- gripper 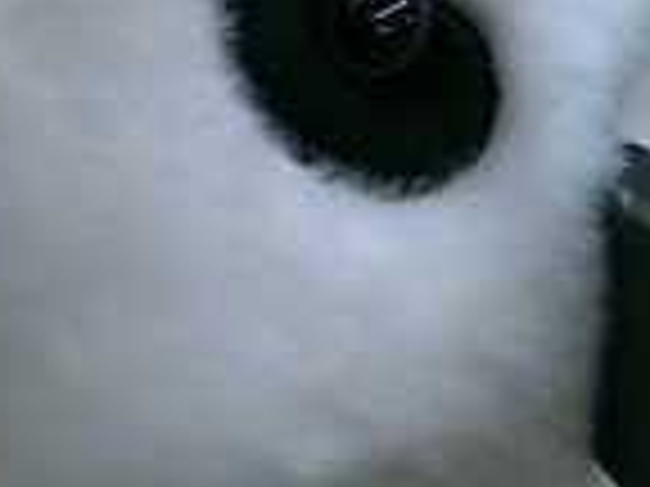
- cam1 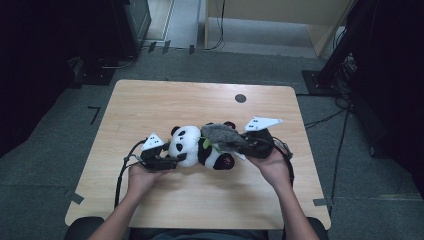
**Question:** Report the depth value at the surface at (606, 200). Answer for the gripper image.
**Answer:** 0.085 metres

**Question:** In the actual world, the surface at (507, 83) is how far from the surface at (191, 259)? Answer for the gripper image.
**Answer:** 0.029 metres

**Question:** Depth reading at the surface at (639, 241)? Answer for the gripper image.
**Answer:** 0.081 metres

